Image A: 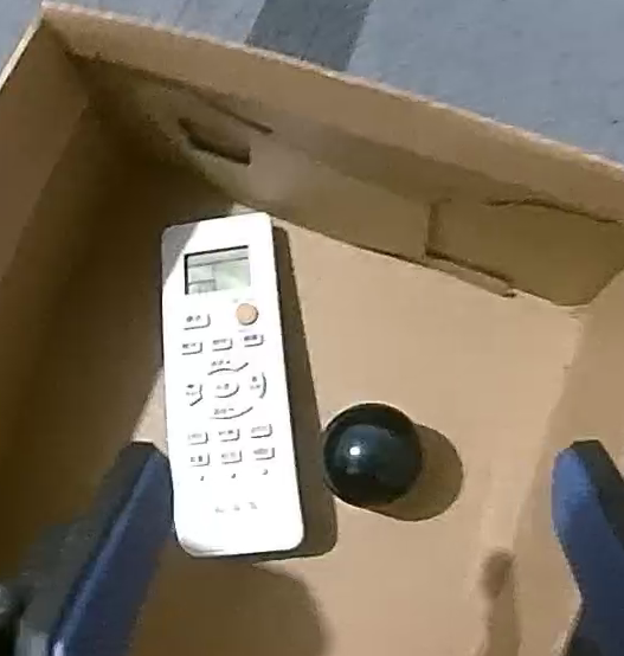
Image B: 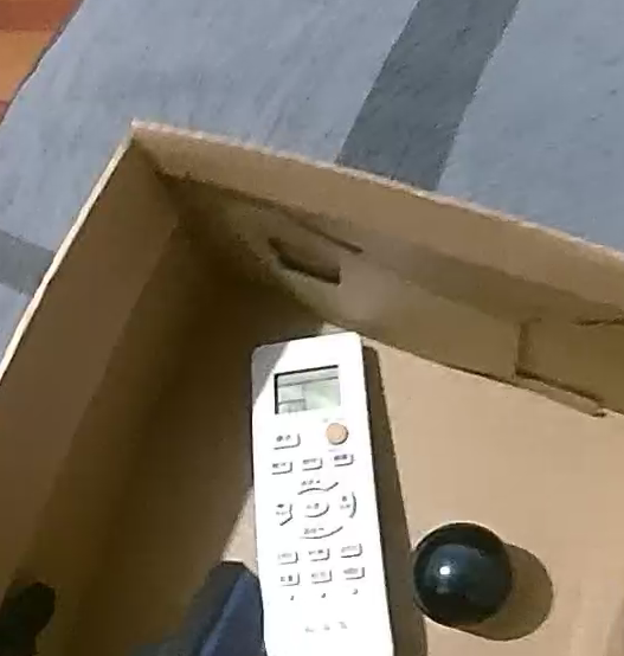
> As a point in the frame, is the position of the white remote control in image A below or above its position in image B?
above
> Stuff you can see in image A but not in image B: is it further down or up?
down
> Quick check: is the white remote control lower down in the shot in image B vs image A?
yes
